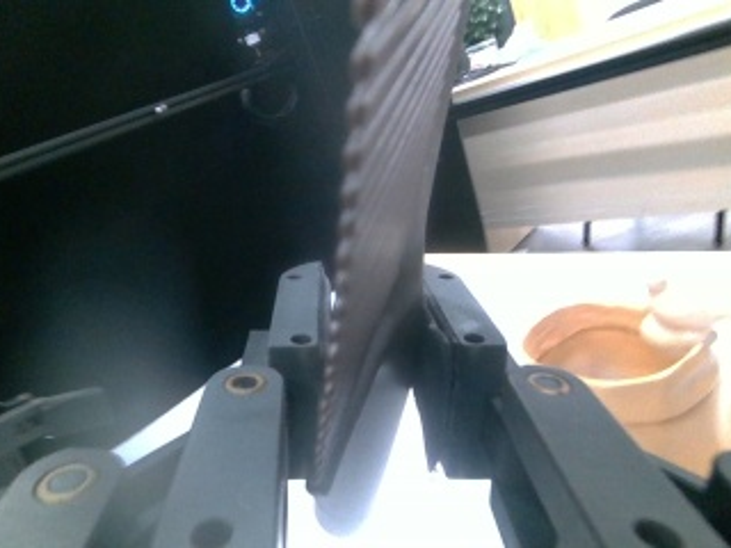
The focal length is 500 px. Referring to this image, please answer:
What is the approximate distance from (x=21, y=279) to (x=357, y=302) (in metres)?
1.303

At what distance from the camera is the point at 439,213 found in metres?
1.386

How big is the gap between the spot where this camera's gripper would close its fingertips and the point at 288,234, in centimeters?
145.9

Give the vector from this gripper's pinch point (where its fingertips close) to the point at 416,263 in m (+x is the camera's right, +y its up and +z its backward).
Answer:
(0.009, 0.008, 0.033)

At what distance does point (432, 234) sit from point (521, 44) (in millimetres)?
865

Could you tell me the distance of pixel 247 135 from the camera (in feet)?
4.770

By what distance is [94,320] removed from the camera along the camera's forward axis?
1.190 meters

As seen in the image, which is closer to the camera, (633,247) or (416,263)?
(416,263)

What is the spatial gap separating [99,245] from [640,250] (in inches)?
67.11

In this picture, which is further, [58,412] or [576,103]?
[576,103]

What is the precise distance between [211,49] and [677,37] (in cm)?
110.6

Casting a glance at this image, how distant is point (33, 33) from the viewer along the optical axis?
1.086 meters

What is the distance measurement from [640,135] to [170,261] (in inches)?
50.76

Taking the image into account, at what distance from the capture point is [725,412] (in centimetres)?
21.1

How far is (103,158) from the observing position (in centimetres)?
119.3

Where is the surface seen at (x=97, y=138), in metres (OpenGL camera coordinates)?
(-0.659, 0.334, -1.159)

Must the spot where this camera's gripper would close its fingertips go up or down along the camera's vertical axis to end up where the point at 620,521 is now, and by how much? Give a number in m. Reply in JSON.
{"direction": "down", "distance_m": 0.017}

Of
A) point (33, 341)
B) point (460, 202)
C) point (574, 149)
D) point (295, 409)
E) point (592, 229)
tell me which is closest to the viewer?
point (295, 409)

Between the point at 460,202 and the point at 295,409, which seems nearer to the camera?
the point at 295,409

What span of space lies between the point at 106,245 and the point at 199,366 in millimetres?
416

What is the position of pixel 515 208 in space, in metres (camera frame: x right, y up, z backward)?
(0.502, 0.221, -1.734)

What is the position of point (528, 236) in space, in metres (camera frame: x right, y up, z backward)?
(0.646, 0.151, -2.047)

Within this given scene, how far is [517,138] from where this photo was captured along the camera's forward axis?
5.211ft

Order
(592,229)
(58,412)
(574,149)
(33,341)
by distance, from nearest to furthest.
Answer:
1. (58,412)
2. (33,341)
3. (574,149)
4. (592,229)

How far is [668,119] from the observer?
1.296 m

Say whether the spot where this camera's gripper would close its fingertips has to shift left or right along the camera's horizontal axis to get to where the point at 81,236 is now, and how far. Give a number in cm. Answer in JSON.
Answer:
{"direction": "left", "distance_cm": 70.3}

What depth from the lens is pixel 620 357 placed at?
259 millimetres
